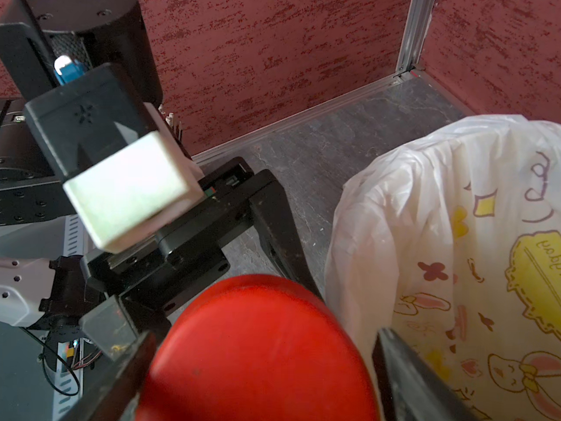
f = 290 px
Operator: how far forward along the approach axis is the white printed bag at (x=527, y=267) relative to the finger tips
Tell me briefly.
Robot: Roughly 12.7 centimeters ahead of the tips.
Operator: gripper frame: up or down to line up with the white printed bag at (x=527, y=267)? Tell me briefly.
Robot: The gripper should go down.
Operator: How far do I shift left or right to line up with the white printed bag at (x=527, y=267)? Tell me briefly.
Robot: Roughly 21.9 centimeters to the right.
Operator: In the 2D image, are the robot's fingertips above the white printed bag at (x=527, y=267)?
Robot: No.
